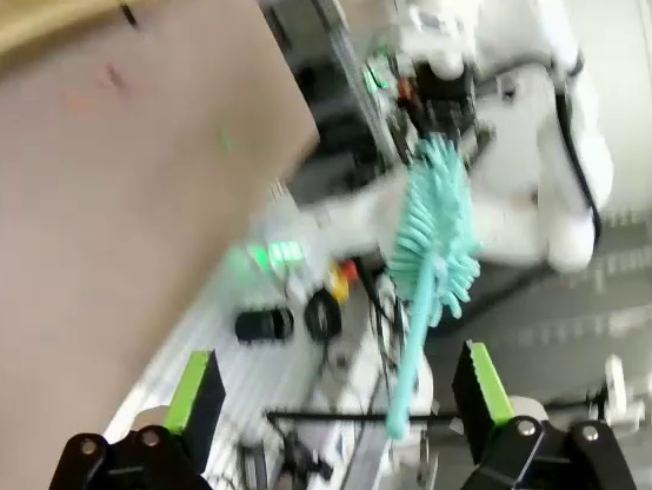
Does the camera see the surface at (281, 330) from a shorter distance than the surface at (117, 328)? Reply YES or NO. NO
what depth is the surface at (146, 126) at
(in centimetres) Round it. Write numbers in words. fifty-seven centimetres
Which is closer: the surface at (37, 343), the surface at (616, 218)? the surface at (37, 343)
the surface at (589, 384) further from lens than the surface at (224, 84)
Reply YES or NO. YES
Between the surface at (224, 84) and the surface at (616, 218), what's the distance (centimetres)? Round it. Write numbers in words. three hundred seventy-seven centimetres
